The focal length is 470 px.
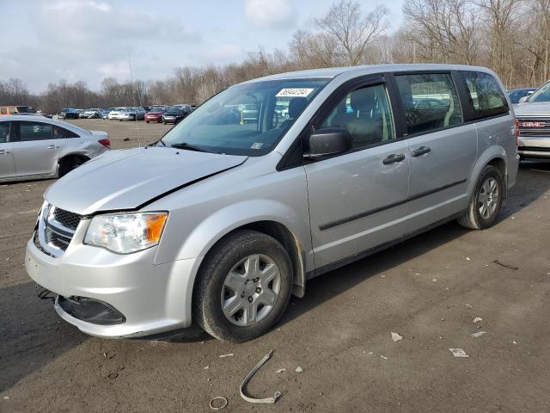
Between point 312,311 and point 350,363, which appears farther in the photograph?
point 312,311

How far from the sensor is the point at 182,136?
4.20 meters

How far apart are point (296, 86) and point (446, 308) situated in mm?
2162

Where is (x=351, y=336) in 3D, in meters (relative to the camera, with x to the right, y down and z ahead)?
(0.54, 0.92, 3.30)

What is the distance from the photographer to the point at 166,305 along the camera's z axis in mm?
2887

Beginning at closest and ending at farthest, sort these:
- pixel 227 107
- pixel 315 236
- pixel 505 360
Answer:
pixel 505 360 < pixel 315 236 < pixel 227 107

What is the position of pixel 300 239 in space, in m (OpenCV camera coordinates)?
(0.19, 0.24, 3.45)

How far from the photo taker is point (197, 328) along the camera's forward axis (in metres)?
3.19

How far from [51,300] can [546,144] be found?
8527 mm

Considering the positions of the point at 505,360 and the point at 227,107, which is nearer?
the point at 505,360

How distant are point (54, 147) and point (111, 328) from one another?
8178mm

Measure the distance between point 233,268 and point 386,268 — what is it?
1970mm

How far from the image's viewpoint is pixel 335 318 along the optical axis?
11.7 feet

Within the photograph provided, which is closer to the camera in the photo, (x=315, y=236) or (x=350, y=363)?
(x=350, y=363)

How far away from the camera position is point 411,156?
4.21m

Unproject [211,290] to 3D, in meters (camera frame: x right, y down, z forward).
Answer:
(-0.40, 0.53, 2.99)

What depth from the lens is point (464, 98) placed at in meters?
5.02

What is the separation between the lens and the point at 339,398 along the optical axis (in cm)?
265

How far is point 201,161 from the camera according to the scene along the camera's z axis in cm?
331

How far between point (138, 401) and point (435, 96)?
382 centimetres

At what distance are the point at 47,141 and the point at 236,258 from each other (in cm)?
835

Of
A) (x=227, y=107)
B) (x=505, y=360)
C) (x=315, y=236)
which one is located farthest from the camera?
(x=227, y=107)

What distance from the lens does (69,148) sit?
1005cm
